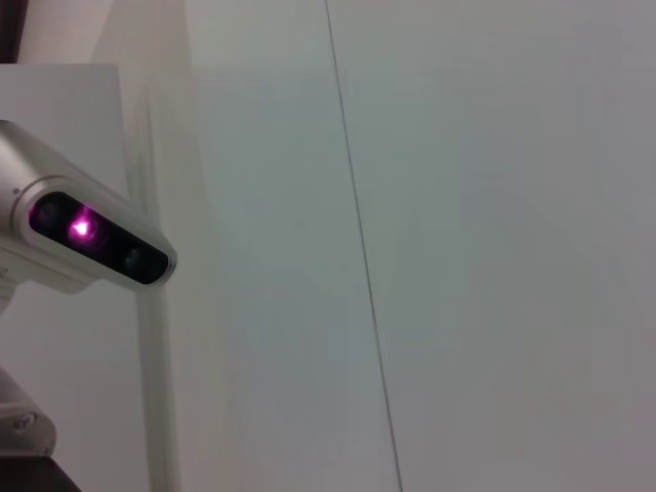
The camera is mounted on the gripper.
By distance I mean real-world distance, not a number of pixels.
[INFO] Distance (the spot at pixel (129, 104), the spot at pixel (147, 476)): 0.727 m
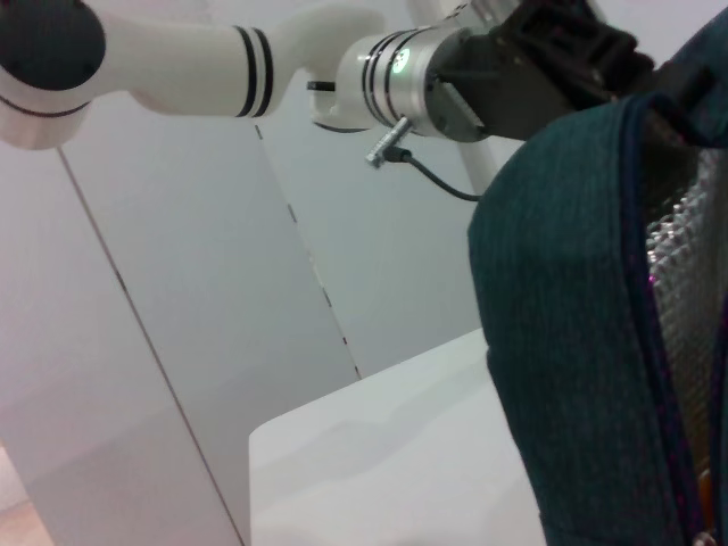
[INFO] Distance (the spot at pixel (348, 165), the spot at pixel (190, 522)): 0.785 m
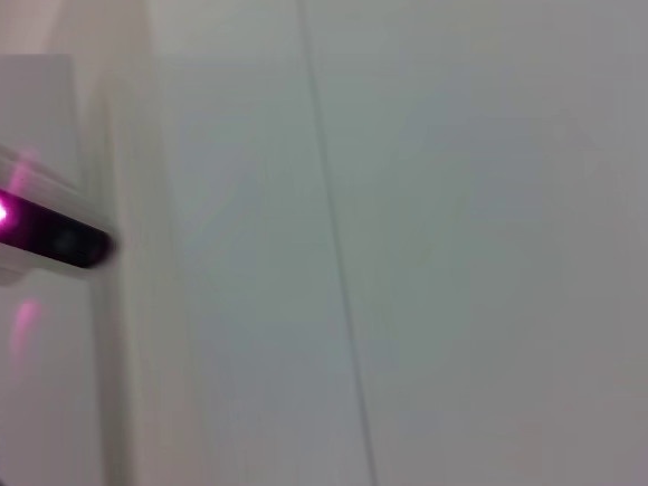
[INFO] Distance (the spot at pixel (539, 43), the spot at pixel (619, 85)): 0.061 m
